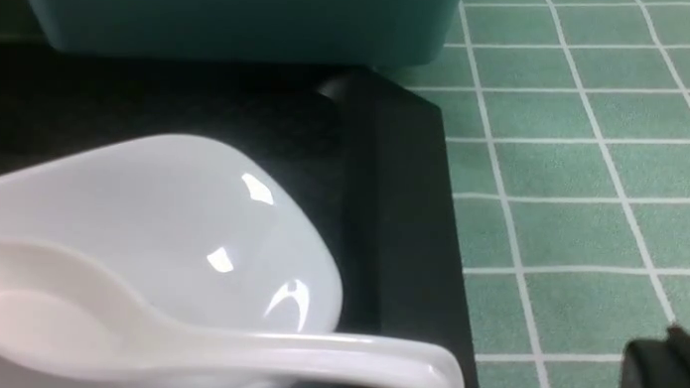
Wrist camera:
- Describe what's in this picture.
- A glossy white dish and a white spoon sit in a black tray on a green surface with a white grid, with part of a teal container behind them.
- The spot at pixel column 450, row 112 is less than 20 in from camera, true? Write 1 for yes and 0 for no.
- 1
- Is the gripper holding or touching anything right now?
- No, it doesn't appear to be holding or touching anything; only a dark bit that may be a fingertip shows at the lower right edge.
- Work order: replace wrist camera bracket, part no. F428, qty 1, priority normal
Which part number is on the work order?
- F428
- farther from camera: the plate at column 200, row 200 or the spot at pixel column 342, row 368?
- The plate at column 200, row 200
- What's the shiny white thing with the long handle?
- It's a white spoon.
